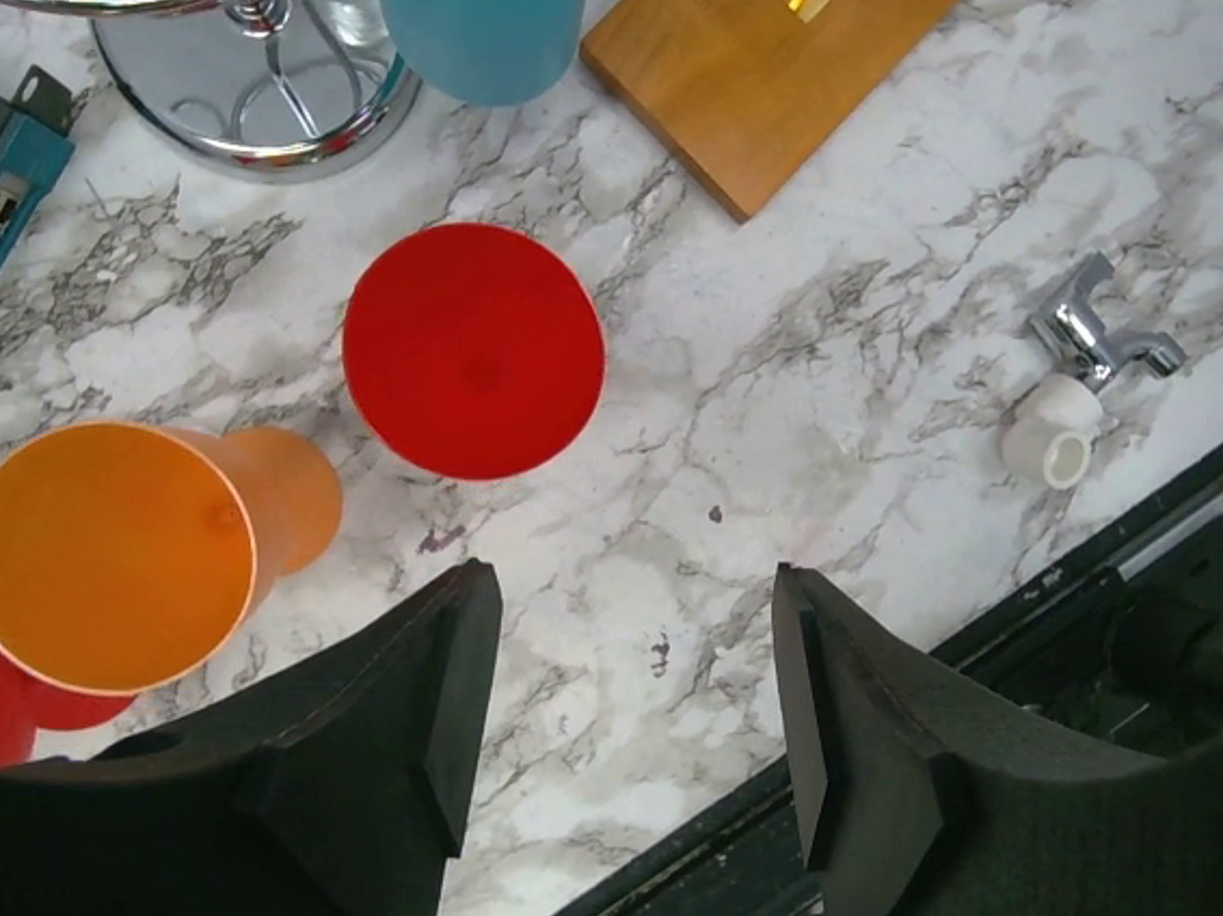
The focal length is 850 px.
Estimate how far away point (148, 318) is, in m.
0.40
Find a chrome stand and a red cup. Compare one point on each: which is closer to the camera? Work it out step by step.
Chrome stand: pixel (260, 59), depth ≈ 38.5 cm
Red cup: pixel (476, 351), depth ≈ 28.2 cm
Comparison: 28.2 < 38.5
Answer: red cup
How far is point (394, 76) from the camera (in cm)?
40.3
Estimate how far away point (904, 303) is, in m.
0.48
